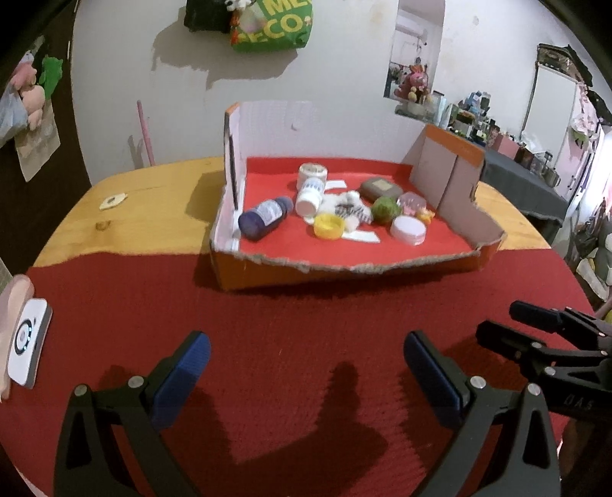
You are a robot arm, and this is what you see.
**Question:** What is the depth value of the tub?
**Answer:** 10.3 inches

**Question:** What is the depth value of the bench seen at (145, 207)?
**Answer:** 10.1 inches

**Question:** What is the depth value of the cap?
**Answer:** 8.7 inches

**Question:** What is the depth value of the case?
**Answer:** 10.8 inches

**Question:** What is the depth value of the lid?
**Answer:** 8.9 inches

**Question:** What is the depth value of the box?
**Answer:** 6.0 inches

